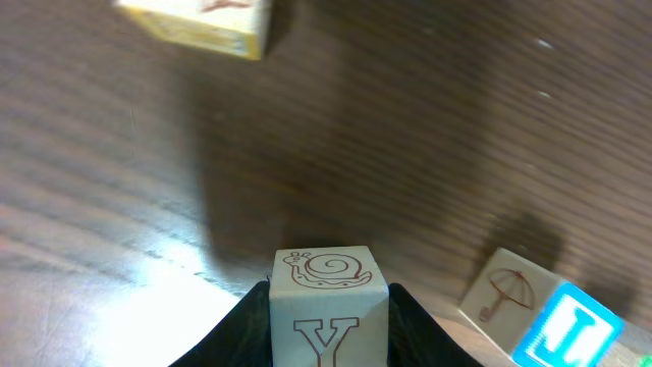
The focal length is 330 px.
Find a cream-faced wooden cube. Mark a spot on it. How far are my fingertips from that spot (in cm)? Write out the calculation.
Where the fingertips would meet: pixel (325, 300), depth ≈ 9.5 cm
Cream-faced wooden cube: pixel (329, 294), depth ≈ 8.2 cm
Forward = object depth - fingertip depth = 8.2 - 9.5 = -1.3 cm
Right of the fingertips ≈ 0.1 cm
Down from the fingertips ≈ -0.6 cm
Distance = √(forward² + right² + down²) = √((-1.3)² + 0.1² + (-0.6)²) = 1.4 cm
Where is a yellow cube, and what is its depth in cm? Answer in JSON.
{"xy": [220, 25], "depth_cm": 7.3}
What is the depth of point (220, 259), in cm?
11.1
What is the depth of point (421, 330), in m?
0.07
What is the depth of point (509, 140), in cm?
12.1
